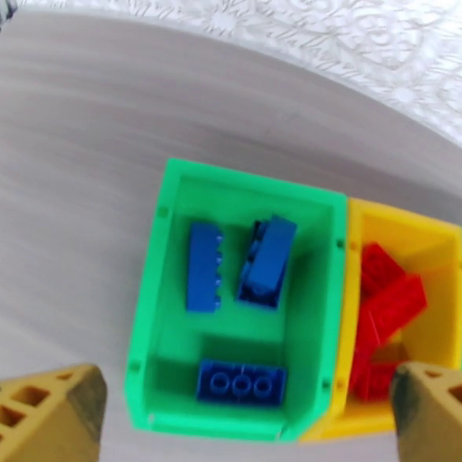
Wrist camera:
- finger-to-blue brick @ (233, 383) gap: 143 mm.
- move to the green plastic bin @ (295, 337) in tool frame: 38 mm to the right, 91 mm down, 110 mm forward.
